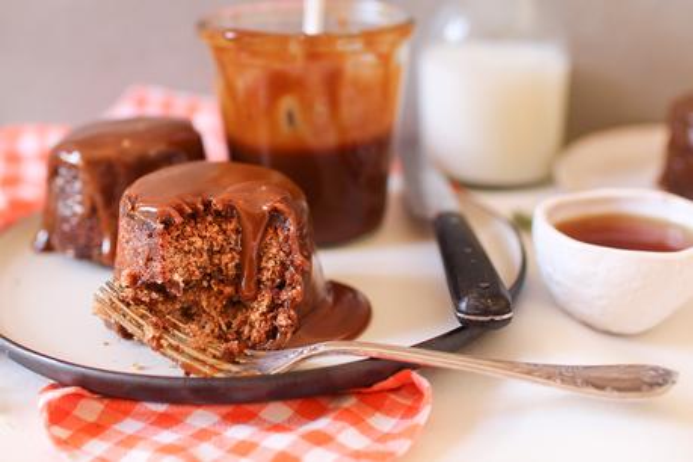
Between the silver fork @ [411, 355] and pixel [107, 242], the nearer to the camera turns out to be the silver fork @ [411, 355].
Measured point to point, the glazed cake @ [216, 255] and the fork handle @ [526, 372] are 10.8 cm apart.
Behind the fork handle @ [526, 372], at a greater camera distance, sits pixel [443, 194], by 13.8 cm.
